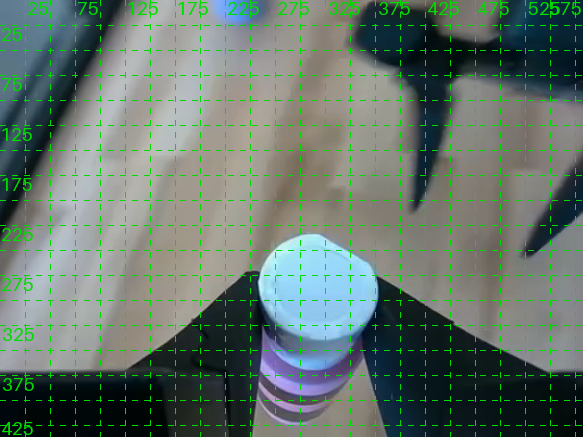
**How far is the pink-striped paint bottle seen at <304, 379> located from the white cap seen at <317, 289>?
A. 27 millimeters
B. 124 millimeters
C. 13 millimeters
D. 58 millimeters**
A

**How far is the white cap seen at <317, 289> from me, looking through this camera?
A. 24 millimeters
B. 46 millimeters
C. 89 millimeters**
C

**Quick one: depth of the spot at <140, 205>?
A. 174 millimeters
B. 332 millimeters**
B

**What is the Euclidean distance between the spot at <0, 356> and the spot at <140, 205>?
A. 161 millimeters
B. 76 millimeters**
A

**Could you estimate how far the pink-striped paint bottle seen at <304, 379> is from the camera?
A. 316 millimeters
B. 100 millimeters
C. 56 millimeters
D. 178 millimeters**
B

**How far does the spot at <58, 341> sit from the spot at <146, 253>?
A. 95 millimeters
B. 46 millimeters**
A

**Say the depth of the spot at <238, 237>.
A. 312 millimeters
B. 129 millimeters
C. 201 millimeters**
A

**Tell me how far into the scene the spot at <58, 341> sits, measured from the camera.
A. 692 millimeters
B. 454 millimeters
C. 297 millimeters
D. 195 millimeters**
C

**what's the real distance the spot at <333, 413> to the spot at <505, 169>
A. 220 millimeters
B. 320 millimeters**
A

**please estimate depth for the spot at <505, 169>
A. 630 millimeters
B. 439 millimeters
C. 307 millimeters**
C

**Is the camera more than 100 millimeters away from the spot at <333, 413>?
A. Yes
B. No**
A

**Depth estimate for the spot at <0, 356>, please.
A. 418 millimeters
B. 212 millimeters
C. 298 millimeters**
C

